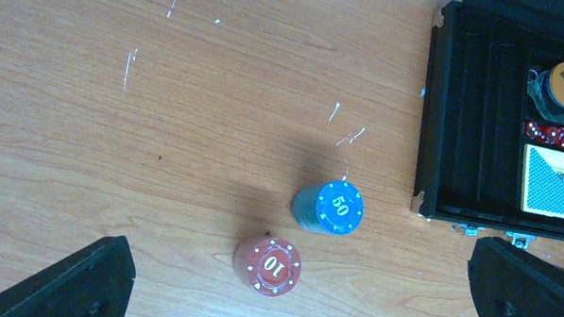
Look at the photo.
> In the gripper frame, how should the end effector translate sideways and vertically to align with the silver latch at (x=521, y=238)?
Right by 20.5 cm; down by 16.5 cm.
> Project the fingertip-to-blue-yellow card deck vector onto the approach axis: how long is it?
23.0 cm.
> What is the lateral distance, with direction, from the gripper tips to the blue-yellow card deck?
Right by 25.3 cm.
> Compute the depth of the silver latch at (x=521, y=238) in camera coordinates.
33.9 cm.
